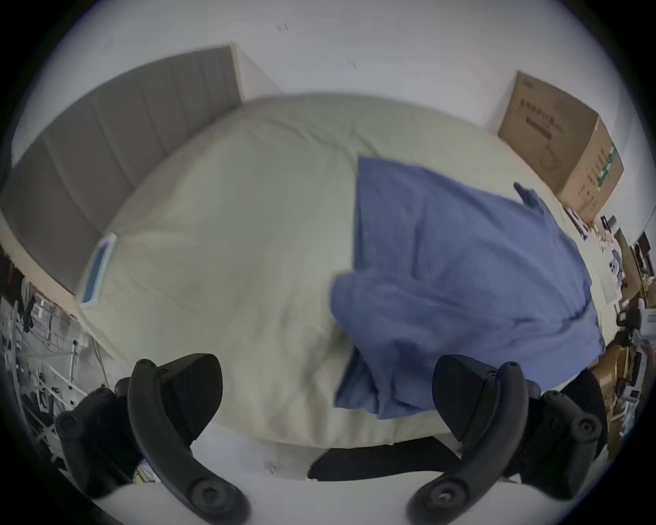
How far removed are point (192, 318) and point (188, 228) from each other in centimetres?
15.2

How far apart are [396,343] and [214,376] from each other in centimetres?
14.9

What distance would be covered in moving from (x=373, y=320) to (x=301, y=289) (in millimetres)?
81

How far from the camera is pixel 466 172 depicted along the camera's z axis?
0.336 m

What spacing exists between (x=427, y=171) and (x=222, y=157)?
0.445 metres

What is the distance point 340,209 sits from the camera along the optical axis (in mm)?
259

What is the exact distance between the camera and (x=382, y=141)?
15.06 inches

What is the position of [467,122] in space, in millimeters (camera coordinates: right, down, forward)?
(735, -745, 663)

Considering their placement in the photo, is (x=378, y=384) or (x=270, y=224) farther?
(x=270, y=224)

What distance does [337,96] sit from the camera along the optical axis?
26.57 inches

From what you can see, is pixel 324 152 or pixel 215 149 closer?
pixel 324 152

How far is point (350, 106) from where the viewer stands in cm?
55.7

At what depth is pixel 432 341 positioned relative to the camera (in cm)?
16.3

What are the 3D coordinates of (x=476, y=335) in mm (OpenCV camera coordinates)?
(161, 78, 162)

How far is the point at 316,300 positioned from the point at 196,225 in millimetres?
223

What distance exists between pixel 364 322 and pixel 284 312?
7.9 centimetres

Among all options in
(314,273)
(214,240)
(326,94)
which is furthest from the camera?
(326,94)

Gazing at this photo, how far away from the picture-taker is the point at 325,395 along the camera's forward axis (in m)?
0.147

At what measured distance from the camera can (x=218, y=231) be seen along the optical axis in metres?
0.246

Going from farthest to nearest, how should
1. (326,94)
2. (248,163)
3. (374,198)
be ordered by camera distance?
(326,94), (248,163), (374,198)

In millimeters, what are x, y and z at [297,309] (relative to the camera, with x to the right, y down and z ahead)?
(-31, 46, 190)

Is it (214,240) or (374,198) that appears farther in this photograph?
(374,198)

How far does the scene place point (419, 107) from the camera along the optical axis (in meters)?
0.662
